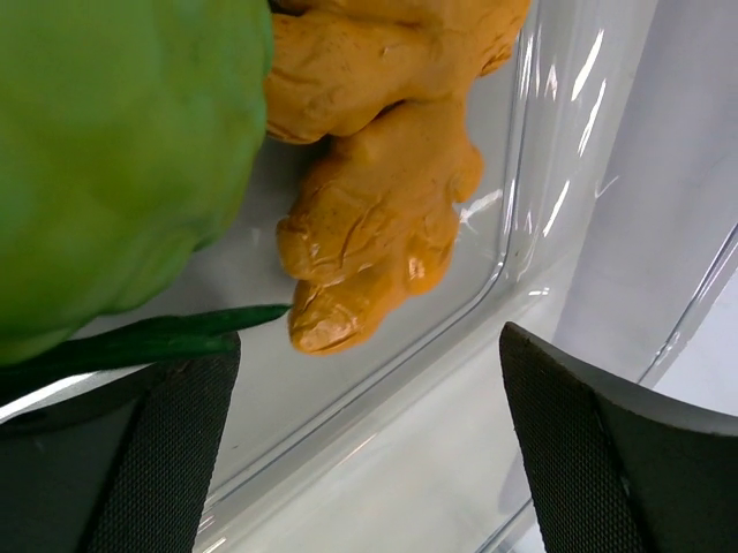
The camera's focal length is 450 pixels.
Prompt: Need to know how much deeper pixel column 506, row 409 is than pixel column 427, row 354. I need it in cm.
Response: 17.9 cm

Prompt: Nearer to camera: pixel column 295, row 396, or pixel column 197, row 422?
Response: pixel column 197, row 422

Prompt: closer to camera: pixel column 84, row 497 or pixel column 586, row 145?
Response: pixel column 84, row 497

